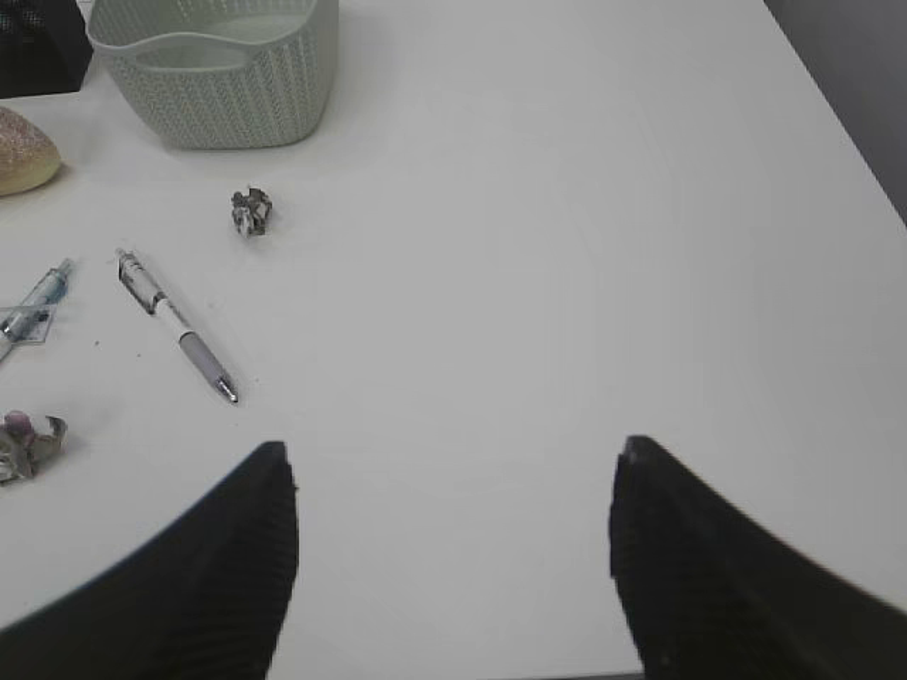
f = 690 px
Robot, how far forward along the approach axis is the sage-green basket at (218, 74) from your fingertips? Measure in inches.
14.9 in
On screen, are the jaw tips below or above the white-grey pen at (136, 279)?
below
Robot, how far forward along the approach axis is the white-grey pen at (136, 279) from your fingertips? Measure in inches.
12.2 in
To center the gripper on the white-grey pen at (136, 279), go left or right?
left
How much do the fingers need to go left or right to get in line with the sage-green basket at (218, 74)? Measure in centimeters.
left 14.1 cm
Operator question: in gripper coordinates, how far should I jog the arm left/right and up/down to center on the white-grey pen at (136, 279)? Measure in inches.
left 7.4 in, down 3.4 in
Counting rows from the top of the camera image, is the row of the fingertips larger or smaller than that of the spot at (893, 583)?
smaller
